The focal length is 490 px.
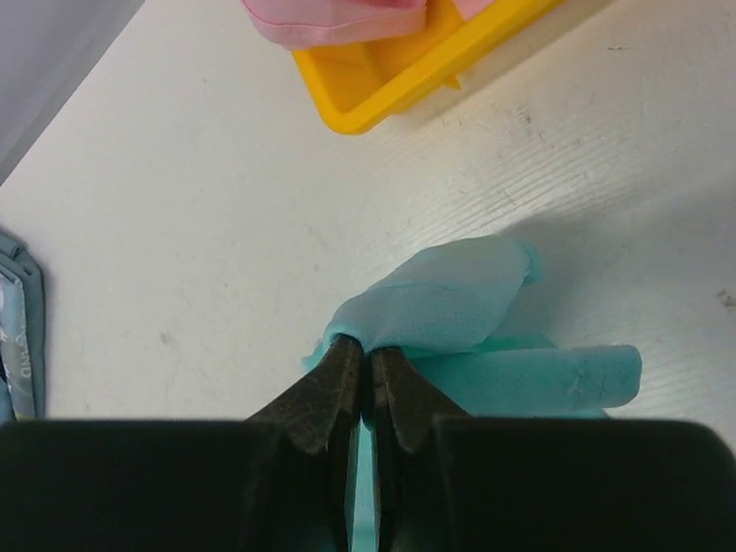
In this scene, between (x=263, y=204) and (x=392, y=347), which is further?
(x=263, y=204)

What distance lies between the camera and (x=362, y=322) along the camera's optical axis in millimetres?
135

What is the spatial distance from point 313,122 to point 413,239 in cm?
11.2

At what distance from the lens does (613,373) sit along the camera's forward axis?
143 millimetres

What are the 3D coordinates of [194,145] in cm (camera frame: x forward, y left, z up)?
(41.3, 14.5, 10.9)

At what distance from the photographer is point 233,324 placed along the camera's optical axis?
0.43 m

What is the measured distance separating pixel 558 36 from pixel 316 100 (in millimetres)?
134

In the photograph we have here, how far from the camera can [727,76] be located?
226mm

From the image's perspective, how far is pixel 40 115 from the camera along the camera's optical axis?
52.8 cm

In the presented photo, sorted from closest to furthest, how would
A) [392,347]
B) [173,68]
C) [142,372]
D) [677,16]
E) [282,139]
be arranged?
1. [392,347]
2. [677,16]
3. [282,139]
4. [173,68]
5. [142,372]

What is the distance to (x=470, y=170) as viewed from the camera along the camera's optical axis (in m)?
0.30

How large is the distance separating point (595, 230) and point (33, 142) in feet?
1.91

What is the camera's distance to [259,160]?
0.38 metres

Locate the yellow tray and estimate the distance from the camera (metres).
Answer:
(391, 84), 0.245 metres

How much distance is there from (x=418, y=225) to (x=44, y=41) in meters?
0.40

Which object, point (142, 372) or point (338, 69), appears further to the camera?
point (142, 372)

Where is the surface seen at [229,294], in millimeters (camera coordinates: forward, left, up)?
(423, 118, -16)

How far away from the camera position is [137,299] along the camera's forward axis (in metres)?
0.49
